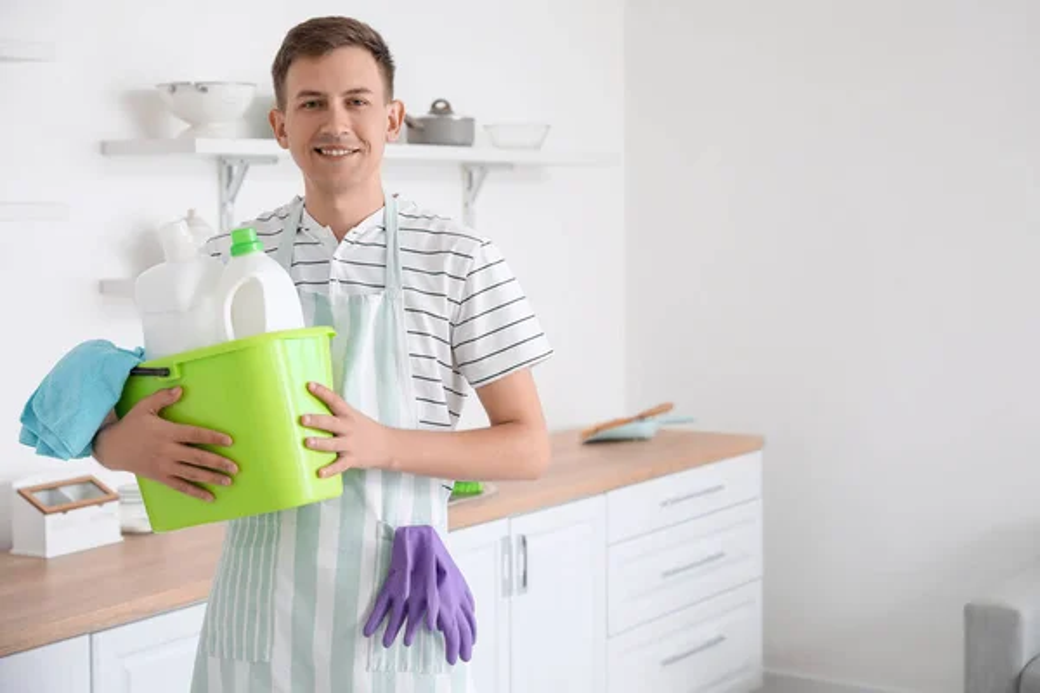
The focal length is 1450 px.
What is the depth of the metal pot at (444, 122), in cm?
338.3
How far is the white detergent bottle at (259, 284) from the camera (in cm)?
147.1
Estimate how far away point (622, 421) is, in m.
3.85
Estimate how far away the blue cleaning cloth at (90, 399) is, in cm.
152.1
